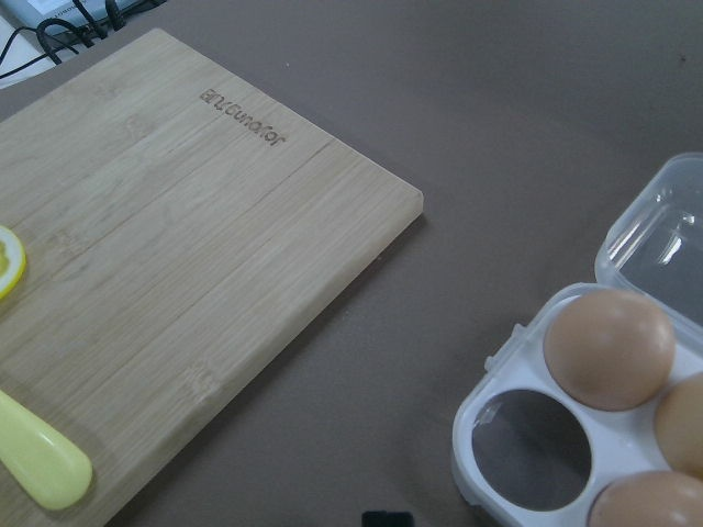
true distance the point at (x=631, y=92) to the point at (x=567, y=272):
147mm.
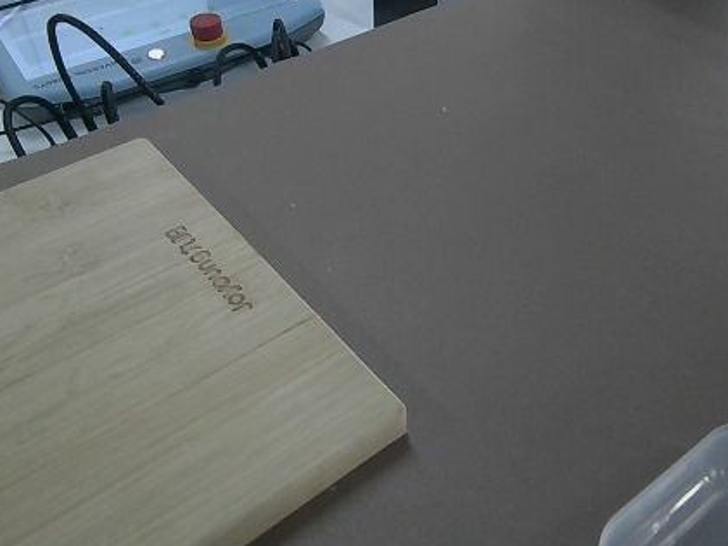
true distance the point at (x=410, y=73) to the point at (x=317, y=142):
104mm.
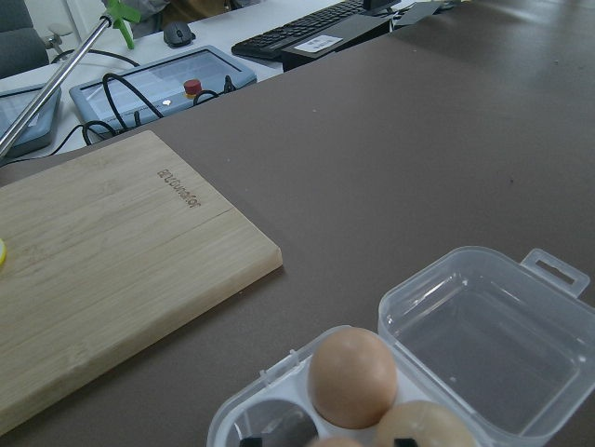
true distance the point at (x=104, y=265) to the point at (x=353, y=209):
196mm.
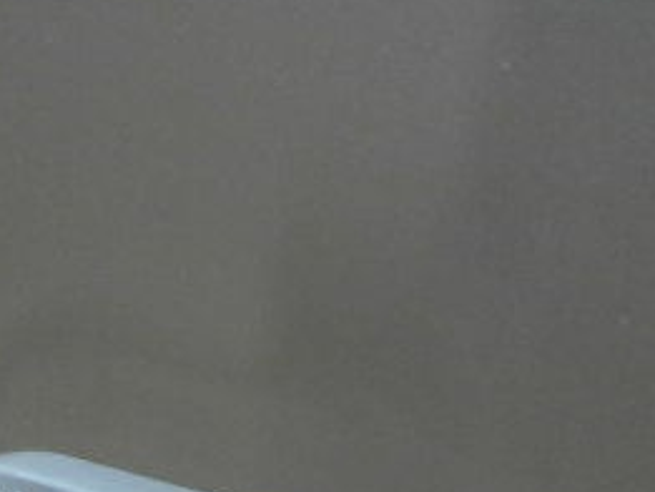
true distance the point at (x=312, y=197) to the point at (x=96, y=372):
51mm.
